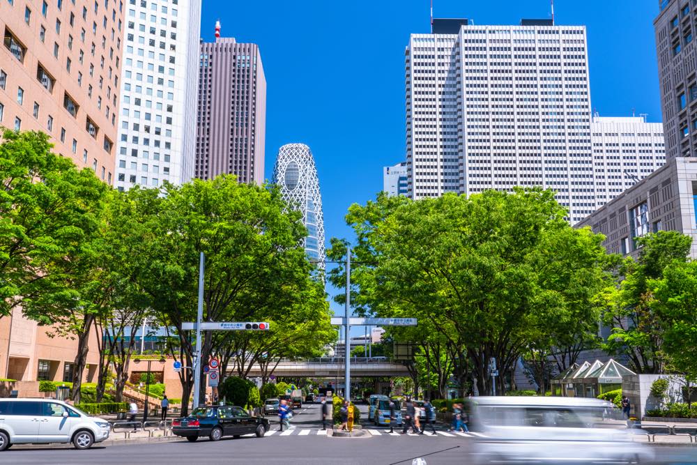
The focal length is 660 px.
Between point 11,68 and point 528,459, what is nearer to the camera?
point 528,459

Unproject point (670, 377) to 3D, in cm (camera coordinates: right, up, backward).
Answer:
(2146, -965, -4366)

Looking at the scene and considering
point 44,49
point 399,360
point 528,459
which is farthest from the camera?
point 44,49

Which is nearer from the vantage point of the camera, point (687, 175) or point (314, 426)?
point (314, 426)

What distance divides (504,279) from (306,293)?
37.5 feet

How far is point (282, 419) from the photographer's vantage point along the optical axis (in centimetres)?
3506

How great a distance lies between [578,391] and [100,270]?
4192 centimetres

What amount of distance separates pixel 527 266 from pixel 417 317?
28.7 feet

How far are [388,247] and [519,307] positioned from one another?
7737mm

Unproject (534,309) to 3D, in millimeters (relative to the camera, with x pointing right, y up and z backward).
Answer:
(9346, -3893, -33000)

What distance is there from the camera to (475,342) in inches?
1421

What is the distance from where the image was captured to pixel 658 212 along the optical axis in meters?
69.3

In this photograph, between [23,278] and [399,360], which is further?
[399,360]

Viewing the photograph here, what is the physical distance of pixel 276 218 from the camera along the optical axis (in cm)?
3503

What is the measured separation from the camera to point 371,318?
3241cm

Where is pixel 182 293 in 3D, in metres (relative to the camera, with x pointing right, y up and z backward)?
(-8.79, -3.22, -34.81)

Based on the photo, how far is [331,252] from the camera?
44.4 m

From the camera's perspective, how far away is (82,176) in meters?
31.6

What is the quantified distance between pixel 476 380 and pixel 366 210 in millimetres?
13094

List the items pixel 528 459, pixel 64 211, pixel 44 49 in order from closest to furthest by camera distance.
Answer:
pixel 528 459 → pixel 64 211 → pixel 44 49

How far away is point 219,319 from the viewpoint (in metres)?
36.9

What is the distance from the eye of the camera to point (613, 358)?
222ft

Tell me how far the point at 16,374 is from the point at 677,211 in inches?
2500
